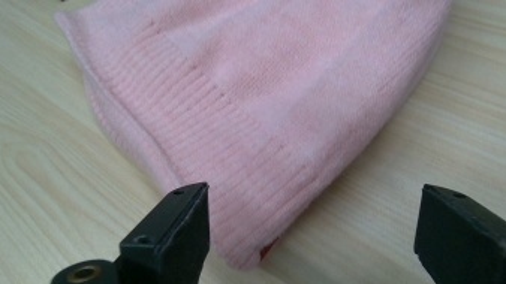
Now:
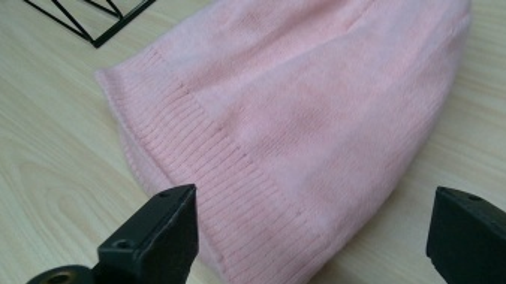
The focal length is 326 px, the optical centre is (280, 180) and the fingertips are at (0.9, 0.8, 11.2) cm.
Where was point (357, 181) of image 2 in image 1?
[346, 107]
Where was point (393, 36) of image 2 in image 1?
out of view
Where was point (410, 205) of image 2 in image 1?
[404, 145]
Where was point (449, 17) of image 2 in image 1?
out of view
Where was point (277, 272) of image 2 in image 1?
[257, 210]
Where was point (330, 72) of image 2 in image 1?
[315, 2]
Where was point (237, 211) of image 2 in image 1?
[213, 151]
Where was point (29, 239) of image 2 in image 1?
out of view
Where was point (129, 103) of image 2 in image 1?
[94, 45]
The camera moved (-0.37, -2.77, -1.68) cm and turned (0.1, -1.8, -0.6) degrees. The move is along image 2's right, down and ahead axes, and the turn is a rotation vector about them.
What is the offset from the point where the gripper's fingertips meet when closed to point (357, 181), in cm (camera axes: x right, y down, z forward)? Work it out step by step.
Match in image 1: (346, 107)
Lens distortion: small
Without the rotation = (346, 107) rotated by (-0.1, 1.8, 0.6) degrees = (357, 108)
Disparity in y = 108 - 181 = -73 px
Pixels from centre = 108 - 180 = -72 px
Depth = (focal length * move down - pixels from centre * move ahead) / disparity = (326 * (-2.77) - (-72) * (-1.68)) / (-73) = (-903.02 - 120.96) / (-73) = -1023.98 / (-73) = 14.0 cm
Right of the camera = (x - centre x) * depth / focal length = (357 - 280) * 14.0 / 326 = 3.3 cm
Down from the camera = (y - centre y) * depth / focal length = (181 - 180) * 14.0 / 326 = 0.0 cm
Offset = (right, down, depth) - fingertips = (3.3, 0.0, 14.0) - (0.9, 0.8, 11.2) = (2.4, -0.8, 2.8) cm
Between the fingers? no
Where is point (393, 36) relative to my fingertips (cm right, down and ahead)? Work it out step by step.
Match in image 1: out of view, so can't triangulate
Estimated depth: about 16.9 cm
Right of the camera = (x - centre x) * depth / focal length = (393 - 280) * 16.9 / 326 = 5.9 cm
Down from the camera = (y - centre y) * depth / focal length = (36 - 180) * 16.9 / 326 = -7.5 cm
Offset = (right, down, depth) - fingertips = (5.9, -7.5, 16.9) - (0.9, 0.8, 11.2) = (5.0, -8.3, 5.7) cm
Between the fingers? no
